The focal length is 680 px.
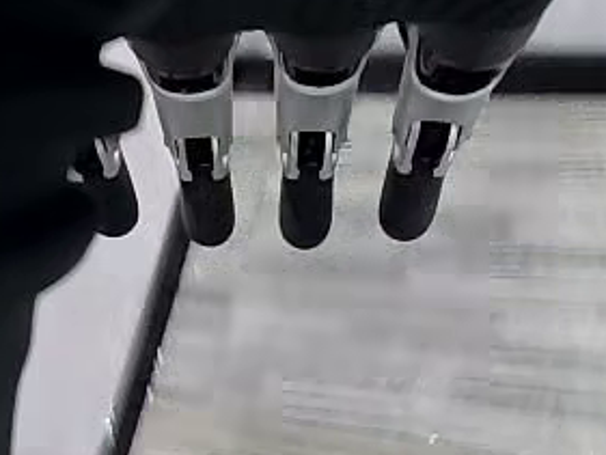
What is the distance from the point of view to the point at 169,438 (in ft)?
2.188

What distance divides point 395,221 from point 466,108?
0.050 meters

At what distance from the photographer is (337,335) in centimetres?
68.1

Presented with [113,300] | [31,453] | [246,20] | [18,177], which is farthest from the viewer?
[113,300]

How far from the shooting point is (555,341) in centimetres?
62.9

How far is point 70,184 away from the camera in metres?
0.063

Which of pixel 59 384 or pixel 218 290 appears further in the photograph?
pixel 218 290

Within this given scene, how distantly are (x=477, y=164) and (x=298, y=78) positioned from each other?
1.984ft

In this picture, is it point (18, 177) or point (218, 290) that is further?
point (218, 290)

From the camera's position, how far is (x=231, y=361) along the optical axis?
2.279ft

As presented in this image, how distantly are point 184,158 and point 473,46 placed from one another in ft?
0.247

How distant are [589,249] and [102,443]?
1.632ft

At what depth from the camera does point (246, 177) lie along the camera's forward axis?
0.804 m

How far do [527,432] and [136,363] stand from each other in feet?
1.262

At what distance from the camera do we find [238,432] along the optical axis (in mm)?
654

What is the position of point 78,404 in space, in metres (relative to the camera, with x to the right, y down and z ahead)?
(-0.205, 0.158, 0.589)

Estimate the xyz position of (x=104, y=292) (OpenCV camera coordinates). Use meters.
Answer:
(-0.186, 0.059, 0.624)

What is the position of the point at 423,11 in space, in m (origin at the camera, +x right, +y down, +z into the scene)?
(0.015, -0.026, 0.095)

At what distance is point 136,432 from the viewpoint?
26.71 inches

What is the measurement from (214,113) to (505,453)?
523 mm

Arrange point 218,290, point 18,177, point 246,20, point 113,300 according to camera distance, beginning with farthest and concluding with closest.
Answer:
point 218,290 > point 113,300 > point 246,20 > point 18,177

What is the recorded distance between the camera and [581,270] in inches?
25.85
